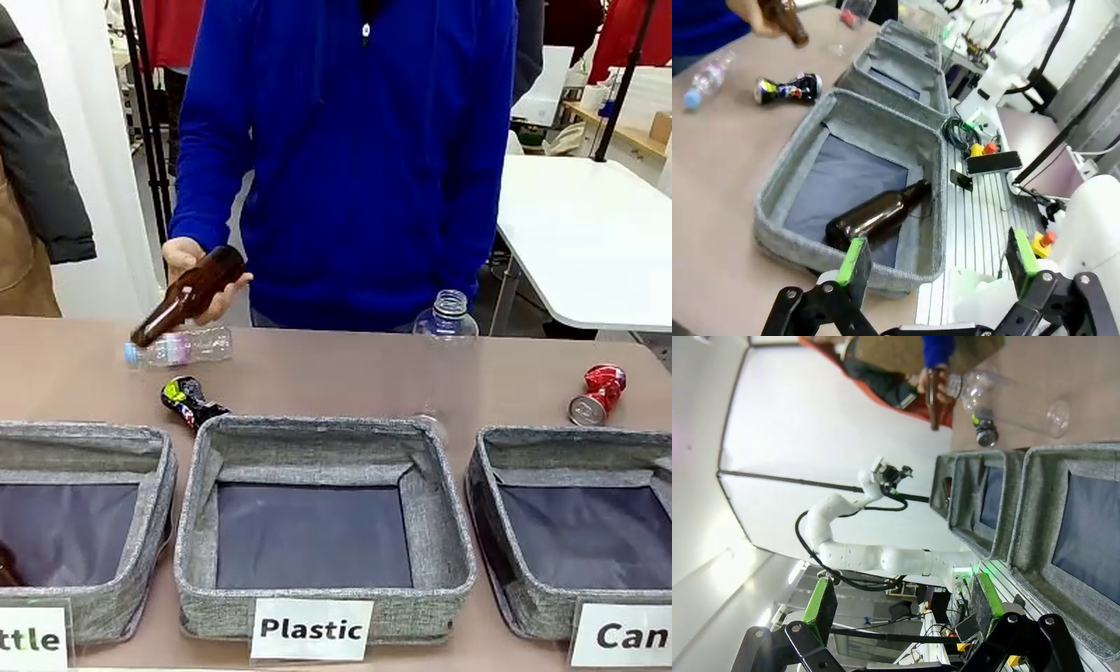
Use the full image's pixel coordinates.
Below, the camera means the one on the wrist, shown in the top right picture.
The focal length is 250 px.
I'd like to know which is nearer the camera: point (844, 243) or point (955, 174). point (844, 243)
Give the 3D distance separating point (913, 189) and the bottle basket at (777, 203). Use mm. 205
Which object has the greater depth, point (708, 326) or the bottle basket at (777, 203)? bottle basket at (777, 203)
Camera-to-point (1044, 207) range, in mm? 802
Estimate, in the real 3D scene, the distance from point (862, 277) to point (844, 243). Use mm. 174
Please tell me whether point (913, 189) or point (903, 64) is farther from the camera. point (903, 64)
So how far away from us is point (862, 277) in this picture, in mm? 128
